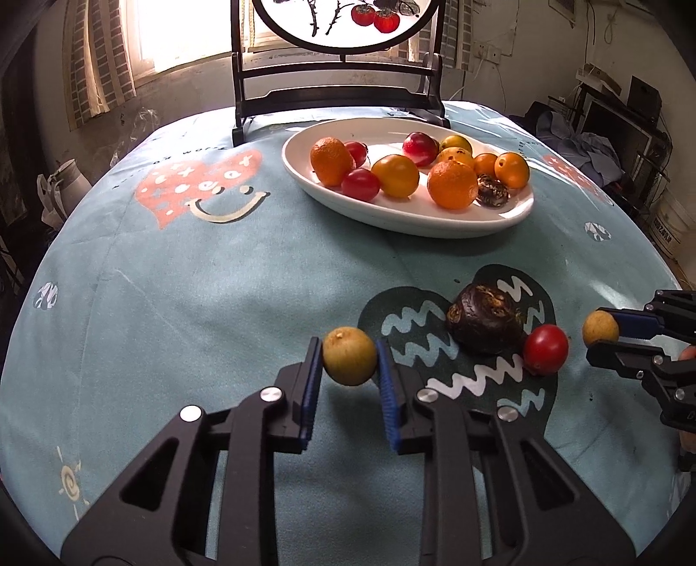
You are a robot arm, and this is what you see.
Q: What's the depth to pixel (478, 338), in cm?
A: 12.9
Q: Tell me the distance from the viewpoint to pixel (279, 305). Answer in cm.
A: 15.4
Q: Range to pixel (274, 103), in cm?
A: 36.1
Q: Estimate depth: pixel (289, 423). Answer in cm.
A: 7.0
Q: What distance separates pixel (425, 379) from the camera, in cm?
A: 13.0
